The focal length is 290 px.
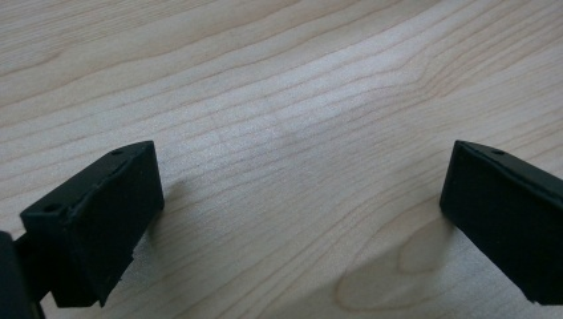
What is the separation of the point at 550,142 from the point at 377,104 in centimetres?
6.4

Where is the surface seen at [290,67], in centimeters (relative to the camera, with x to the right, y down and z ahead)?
(0.3, -3.8, 11.8)

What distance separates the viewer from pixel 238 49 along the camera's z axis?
0.121 m

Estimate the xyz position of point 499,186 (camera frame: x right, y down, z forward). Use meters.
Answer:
(0.051, 0.006, 0.067)

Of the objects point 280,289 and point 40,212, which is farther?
point 280,289

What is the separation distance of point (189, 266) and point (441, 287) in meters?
0.077

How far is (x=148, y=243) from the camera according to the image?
0.091 m

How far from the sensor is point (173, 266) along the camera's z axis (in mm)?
88

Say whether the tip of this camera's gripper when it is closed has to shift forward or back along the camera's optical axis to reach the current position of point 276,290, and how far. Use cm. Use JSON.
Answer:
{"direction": "back", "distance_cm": 2.6}

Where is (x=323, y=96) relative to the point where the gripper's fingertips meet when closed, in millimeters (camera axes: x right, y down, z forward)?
(6, -27, 1)

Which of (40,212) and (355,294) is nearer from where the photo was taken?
(40,212)

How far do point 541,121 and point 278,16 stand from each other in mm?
114

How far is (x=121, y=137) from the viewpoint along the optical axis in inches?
4.14

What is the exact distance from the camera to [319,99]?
0.112 meters

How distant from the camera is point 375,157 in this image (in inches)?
4.05

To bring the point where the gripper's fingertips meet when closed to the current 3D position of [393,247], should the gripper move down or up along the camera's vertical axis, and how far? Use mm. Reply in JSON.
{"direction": "down", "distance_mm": 26}

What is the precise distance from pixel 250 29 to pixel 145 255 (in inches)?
3.86

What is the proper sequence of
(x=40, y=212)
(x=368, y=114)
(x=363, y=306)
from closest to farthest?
(x=40, y=212), (x=363, y=306), (x=368, y=114)

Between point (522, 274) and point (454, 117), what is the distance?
0.063m

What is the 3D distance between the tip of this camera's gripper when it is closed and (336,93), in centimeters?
3.0

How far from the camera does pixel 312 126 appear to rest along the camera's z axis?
0.107 metres

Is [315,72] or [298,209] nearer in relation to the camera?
[298,209]

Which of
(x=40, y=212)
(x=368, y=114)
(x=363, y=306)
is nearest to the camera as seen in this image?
(x=40, y=212)

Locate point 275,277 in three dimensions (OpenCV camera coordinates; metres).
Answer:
(-0.002, 0.036, 0.087)

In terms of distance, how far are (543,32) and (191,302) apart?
178 millimetres

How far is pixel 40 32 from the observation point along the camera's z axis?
4.87 inches

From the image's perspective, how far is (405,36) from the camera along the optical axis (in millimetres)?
125
